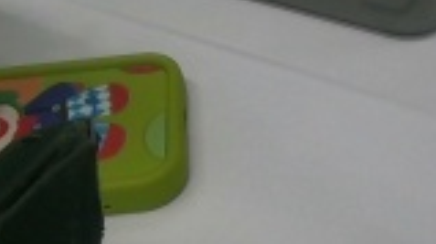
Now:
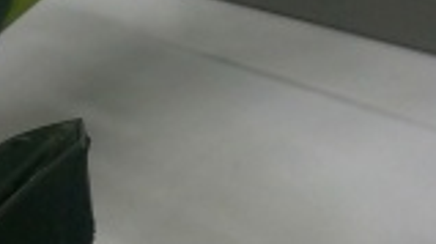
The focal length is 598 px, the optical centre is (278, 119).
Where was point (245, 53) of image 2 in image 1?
[137, 8]
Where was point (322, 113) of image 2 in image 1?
[209, 60]
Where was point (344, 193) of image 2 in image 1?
[225, 125]
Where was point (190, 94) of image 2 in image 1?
[76, 40]
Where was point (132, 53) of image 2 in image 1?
[19, 4]
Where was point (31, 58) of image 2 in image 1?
out of view
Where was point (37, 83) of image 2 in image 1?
out of view
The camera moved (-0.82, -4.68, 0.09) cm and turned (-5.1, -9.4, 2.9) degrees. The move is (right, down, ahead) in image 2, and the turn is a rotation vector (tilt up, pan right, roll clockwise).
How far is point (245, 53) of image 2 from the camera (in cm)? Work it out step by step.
Match in image 1: (137, 8)
Lens distortion: small
Without the rotation = (137, 8) rotated by (5.1, 9.4, -2.9) degrees = (229, -40)
Parallax in y = -40 − 53 = -93 px
Pixels from centre = -40 − 119 = -159 px
Depth = (focal length × move down − pixels from centre × move ahead) / parallax = (598 × (-4.68) − (-159) × 0.09) / (-93) = (-2798.64 − (-14.31)) / (-93) = -2784.33 / (-93) = 29.9 cm
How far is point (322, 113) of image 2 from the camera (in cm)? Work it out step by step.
Match in image 1: (209, 60)
Lens distortion: small
Without the rotation = (209, 60) rotated by (5.1, 9.4, -2.9) degrees = (303, 7)
Parallax in y = 7 − 113 = -106 px
Pixels from centre = 7 − 119 = -112 px
Depth = (focal length × move down − pixels from centre × move ahead) / parallax = (598 × (-4.68) − (-112) × 0.09) / (-106) = (-2798.64 − (-10.08)) / (-106) = -2788.56 / (-106) = 26.3 cm
